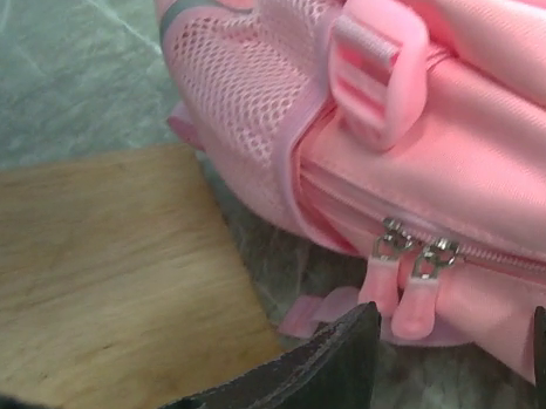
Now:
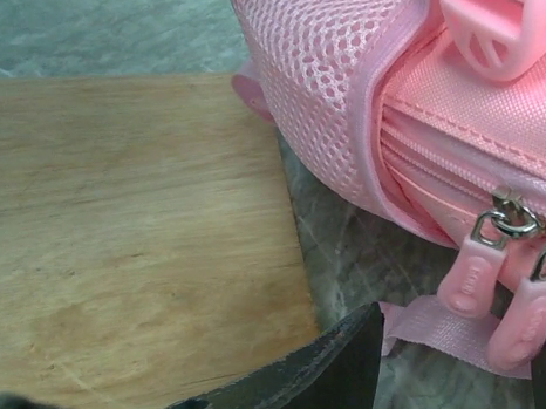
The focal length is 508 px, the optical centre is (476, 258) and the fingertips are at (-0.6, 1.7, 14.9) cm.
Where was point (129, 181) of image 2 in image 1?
[80, 273]
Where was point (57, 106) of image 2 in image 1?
out of view
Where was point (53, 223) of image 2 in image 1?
[11, 329]
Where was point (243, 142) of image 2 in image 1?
[186, 216]
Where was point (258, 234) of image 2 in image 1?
[221, 307]
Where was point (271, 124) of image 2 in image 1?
[210, 192]
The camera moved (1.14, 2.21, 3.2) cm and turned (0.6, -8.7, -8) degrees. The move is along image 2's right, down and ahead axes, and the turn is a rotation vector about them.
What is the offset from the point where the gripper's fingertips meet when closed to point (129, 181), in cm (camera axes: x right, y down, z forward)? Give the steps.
In image 1: (80, 273)
Lens distortion: small
With the camera's turn undone = (80, 273) rotated by (-0.6, 8.7, 8) degrees = (193, 232)
Parallax in x = 193 − 129 = 64 px
Pixels from centre = 193 − 476 = -283 px
Depth = (focal length × move right − pixels from centre × move ahead) ÷ parallax = (508 × 1.14 − (-283) × 3.2) ÷ 64 = (579.12 − (-905.6)) ÷ 64 = 1484.72 ÷ 64 = 23.2 cm
Right of the camera ≈ -16.1 cm
Down from the camera ≈ -3.6 cm
From the fingertips = (right, down, depth) − fingertips = (-16.1, -3.6, 23.2) − (-0.6, 1.7, 14.9) = (-15.5, -5.3, 8.3) cm
Would the fingertips close on that exact spot? no
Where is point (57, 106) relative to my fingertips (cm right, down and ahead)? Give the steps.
In image 1: out of view, so can't triangulate
Depth ≈ 25.6 cm
Right of the camera ≈ -21.5 cm
Down from the camera ≈ -7.8 cm
From the fingertips = (right, down, depth) − fingertips = (-21.5, -7.8, 25.6) − (-0.6, 1.7, 14.9) = (-20.9, -9.5, 10.7) cm
Would the fingertips close on that exact spot? no
